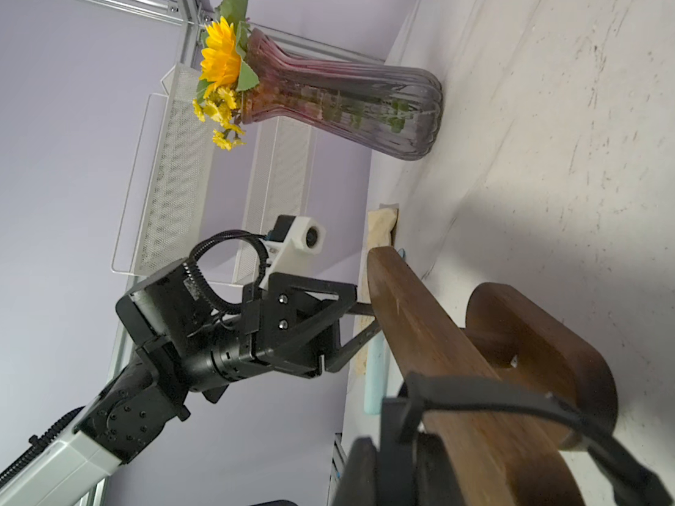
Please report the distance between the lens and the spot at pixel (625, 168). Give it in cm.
18.3 centimeters
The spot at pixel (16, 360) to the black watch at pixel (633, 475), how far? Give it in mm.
918 millimeters
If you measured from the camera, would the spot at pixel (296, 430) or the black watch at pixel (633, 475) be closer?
the black watch at pixel (633, 475)
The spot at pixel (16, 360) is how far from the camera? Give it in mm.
784 millimeters
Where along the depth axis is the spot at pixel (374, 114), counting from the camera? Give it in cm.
46.0 centimeters
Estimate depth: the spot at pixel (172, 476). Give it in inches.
31.8 inches
